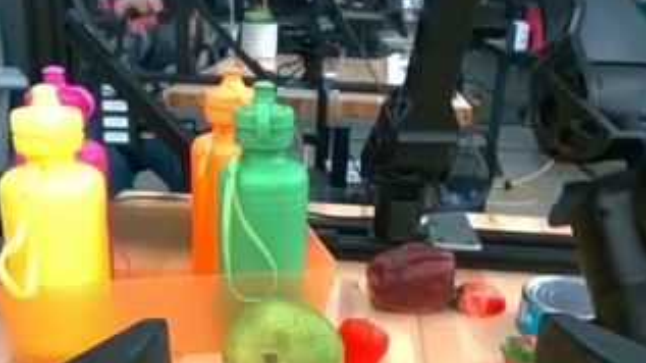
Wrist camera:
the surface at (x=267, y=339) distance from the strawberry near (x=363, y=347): 9 cm
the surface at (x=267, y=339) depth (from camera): 42 cm
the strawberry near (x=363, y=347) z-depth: 48 cm
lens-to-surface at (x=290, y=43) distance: 242 cm
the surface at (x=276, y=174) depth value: 50 cm
